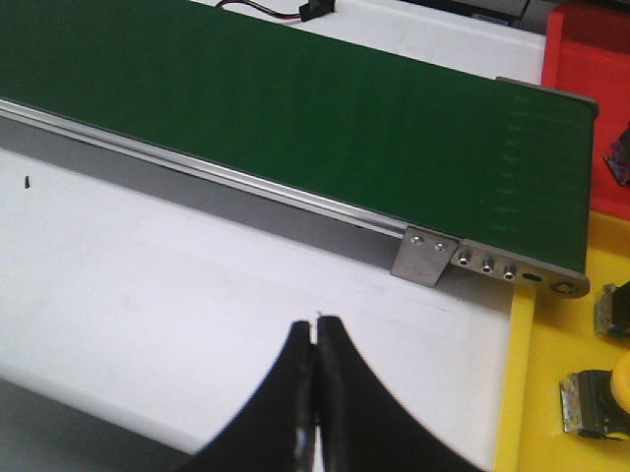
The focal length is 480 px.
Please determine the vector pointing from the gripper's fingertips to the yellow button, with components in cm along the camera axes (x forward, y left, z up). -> (14.0, -15.9, -5.0)
